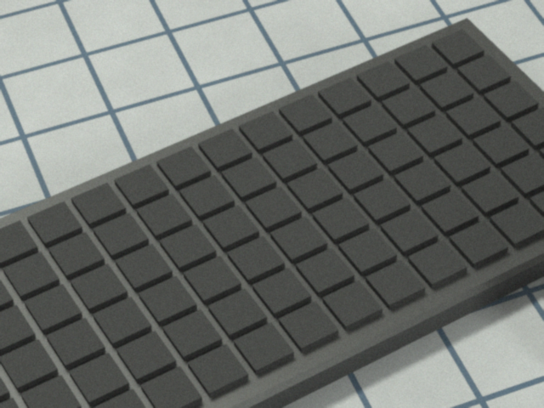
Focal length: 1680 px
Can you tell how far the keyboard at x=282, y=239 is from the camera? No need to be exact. 0.64 metres
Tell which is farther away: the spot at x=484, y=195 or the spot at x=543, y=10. The spot at x=543, y=10
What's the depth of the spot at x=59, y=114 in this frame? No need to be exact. 0.71 metres
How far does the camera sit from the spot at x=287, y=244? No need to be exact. 0.64 metres
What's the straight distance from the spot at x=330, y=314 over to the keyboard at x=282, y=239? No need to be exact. 0.04 metres
